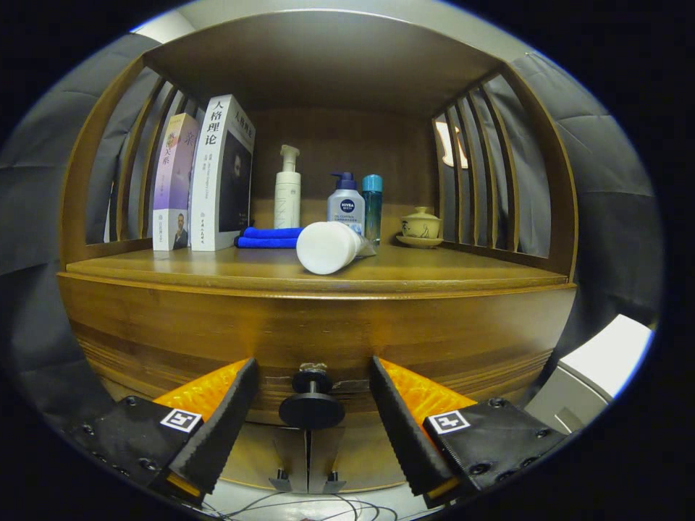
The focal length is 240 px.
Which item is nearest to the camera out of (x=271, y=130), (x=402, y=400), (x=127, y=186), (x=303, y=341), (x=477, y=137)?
(x=402, y=400)

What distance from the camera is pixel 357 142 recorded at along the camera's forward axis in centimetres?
47.7

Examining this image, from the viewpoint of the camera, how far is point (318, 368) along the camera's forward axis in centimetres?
13.5

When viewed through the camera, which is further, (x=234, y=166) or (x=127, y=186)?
(x=234, y=166)

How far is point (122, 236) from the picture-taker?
0.670ft

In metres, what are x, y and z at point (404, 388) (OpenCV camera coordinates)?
(0.031, 0.073, 0.102)

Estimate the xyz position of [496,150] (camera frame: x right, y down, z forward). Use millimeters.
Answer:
(248, -204, 284)

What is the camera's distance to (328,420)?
0.336ft

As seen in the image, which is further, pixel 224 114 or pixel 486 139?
pixel 486 139

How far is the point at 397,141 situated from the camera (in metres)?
0.491

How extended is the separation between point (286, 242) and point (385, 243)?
10.10 inches

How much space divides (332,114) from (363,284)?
52.0 cm

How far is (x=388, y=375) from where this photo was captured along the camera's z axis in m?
0.115

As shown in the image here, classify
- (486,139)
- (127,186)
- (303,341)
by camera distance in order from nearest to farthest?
(303,341) < (127,186) < (486,139)

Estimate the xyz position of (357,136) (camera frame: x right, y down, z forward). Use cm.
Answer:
(3.1, -32.6, 47.5)

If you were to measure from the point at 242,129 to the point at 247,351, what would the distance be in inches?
14.92

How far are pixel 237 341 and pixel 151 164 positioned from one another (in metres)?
0.343

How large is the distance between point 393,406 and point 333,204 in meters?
0.334

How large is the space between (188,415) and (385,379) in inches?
3.83

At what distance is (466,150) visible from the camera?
0.360m

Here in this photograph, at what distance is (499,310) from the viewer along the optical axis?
0.151 metres

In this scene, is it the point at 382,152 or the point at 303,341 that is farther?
the point at 382,152

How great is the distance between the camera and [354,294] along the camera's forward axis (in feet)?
0.445
